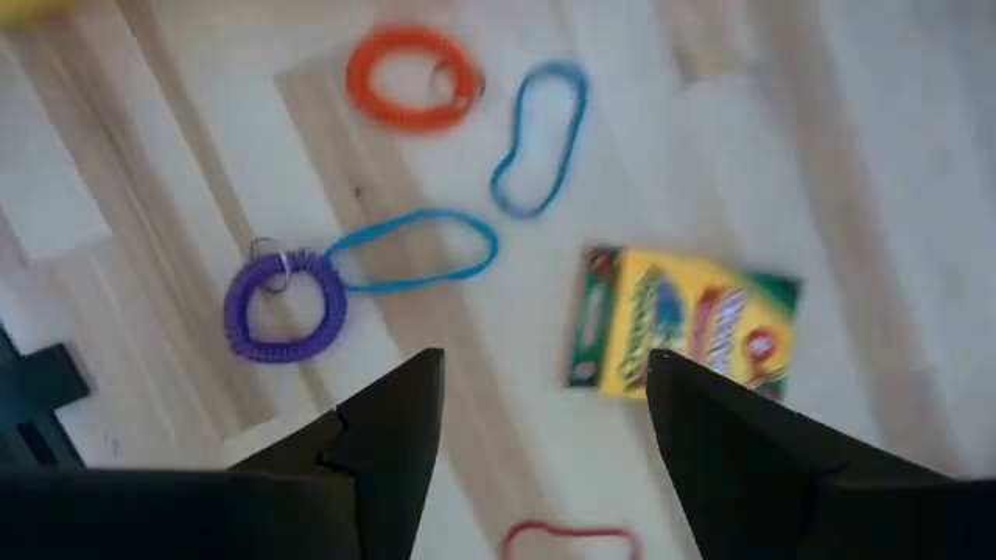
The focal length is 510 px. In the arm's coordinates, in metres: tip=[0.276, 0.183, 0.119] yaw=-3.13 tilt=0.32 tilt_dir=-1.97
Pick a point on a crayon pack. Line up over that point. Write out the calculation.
Crayon pack: pixel (685, 325)
Spot straight below the gripper: (483, 303)
Gap right in the image ≈ 0.098 m
Gap up in the image ≈ -0.011 m
Image right, in the arm's axes = (cos(yaw), sin(yaw)) = (cos(-3.13), sin(-3.13)) = (-1.000, -0.012)
Image up, in the arm's axes = (-sin(yaw), cos(yaw)) = (0.012, -1.000)
Move = gap right × image right + gap up × image up = 0.098 × (-1.000, -0.012) + (-0.011) × (0.012, -1.000) = (-0.098, 0.010) m
Target = tip + move = (0.276, 0.183) + (-0.098, 0.010) = (0.178, 0.193) m
Distance to move = √((-0.098)² + 0.010²) = 0.099 m
Lined up to begin with (within 0.02 m)? 0.099 ≥ 0.02, so no
